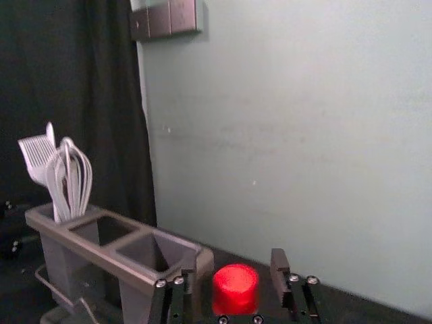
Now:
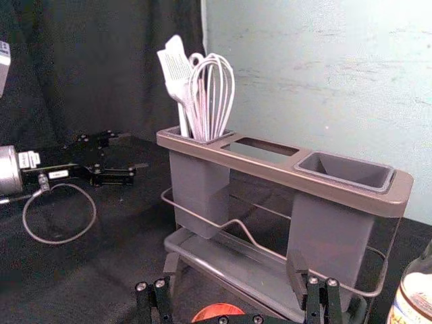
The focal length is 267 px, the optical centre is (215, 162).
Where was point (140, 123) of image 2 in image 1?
hidden
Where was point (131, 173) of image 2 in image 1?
[14, 249]
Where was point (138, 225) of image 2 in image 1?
[26, 300]
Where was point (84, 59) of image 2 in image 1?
[18, 124]
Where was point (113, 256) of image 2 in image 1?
out of view
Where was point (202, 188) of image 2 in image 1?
[63, 265]
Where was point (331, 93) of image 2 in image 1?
[254, 151]
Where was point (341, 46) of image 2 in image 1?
[257, 111]
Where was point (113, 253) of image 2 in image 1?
out of view
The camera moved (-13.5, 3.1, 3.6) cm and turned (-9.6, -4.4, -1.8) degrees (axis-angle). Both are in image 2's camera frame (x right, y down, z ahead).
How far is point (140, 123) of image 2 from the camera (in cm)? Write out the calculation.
Match in image 1: hidden, so can't triangulate
Depth by eye ≈ 87.4 cm
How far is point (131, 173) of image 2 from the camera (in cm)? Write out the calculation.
Match in image 1: (14, 249)
Lens distortion: small
Without the rotation = (14, 249) rotated by (9.6, 4.4, 1.8) degrees = (49, 193)
Parallax in x = 49 − 131 = -82 px
Pixels from centre = 49 − 215 = -166 px
Depth = (focal length × move right − pixels from centre × move ahead) / parallax = (267 × (-13.5) − (-166) × 3.6) / (-82) = (-3604.5 − (-597.6)) / (-82) = -3006.9 / (-82) = 36.7 cm
